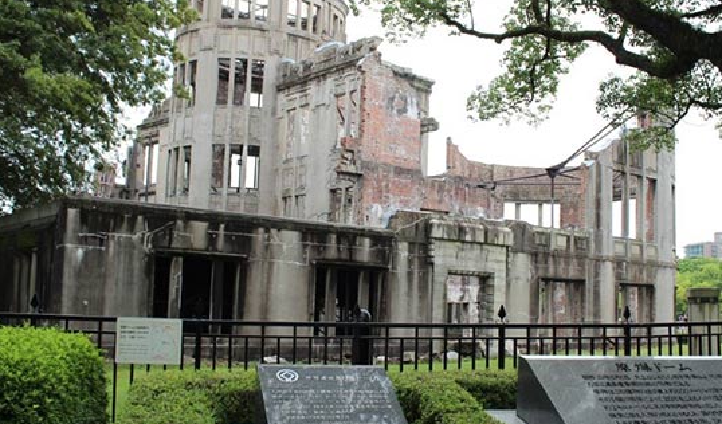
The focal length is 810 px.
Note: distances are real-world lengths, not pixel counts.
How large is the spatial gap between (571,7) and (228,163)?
27.8m

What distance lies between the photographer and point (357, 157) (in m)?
33.9

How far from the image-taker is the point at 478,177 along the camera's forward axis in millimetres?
45276

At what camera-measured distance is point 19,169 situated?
892 inches

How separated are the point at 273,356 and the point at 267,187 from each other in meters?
20.6

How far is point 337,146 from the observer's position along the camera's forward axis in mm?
34785

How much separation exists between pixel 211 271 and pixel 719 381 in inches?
555

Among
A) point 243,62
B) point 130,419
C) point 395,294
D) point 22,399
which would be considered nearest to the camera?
point 22,399

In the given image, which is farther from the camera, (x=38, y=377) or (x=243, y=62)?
(x=243, y=62)

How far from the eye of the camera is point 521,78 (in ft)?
62.9

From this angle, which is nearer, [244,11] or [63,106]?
[63,106]

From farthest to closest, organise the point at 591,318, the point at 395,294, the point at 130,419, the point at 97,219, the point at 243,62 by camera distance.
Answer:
the point at 243,62
the point at 591,318
the point at 395,294
the point at 97,219
the point at 130,419

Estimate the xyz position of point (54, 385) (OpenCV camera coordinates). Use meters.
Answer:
(-2.25, 1.28, 6.09)

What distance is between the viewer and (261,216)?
812 inches

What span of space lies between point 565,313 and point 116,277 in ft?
58.0

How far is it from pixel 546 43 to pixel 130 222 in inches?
402

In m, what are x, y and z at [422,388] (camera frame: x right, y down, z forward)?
(0.65, 1.86, 8.54)

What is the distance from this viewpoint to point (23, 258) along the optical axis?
797 inches

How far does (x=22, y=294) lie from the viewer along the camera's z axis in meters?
20.1

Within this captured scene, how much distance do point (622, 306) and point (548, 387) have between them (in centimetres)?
2772

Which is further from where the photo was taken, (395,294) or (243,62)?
(243,62)

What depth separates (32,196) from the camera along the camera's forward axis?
23.0 meters

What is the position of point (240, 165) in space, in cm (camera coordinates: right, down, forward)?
(-605, -234, 4149)
